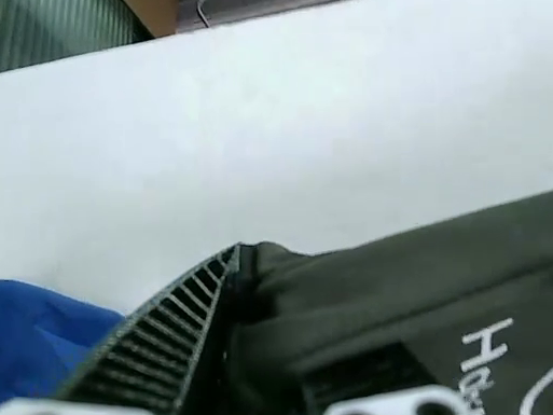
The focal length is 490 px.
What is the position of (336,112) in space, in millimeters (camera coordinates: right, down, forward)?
(39, -62, 314)

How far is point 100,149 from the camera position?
1.137 ft

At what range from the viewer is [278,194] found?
0.303 meters

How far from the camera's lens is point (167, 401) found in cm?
8.4

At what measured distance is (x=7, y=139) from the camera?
371 mm

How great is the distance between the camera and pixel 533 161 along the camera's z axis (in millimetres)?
275

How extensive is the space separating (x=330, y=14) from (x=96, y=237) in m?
0.224

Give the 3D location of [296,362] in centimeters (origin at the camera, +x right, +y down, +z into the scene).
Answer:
(0.4, 2.9, 9.2)

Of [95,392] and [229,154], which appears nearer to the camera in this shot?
[95,392]

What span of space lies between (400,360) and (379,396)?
0.013 metres

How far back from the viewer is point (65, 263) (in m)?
0.320

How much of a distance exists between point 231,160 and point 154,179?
0.177 ft

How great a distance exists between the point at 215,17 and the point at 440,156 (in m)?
1.153

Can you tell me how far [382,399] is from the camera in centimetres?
7.8

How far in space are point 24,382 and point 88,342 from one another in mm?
41

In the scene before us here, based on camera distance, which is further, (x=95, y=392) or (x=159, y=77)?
(x=159, y=77)

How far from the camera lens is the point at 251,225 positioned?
0.983ft

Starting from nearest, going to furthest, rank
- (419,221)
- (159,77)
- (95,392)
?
(95,392)
(419,221)
(159,77)

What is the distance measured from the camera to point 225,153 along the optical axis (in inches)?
12.68

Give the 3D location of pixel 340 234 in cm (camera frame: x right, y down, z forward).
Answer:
(3.7, 1.6, 28.5)

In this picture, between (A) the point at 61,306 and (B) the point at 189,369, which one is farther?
(A) the point at 61,306

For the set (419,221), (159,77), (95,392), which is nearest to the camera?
(95,392)
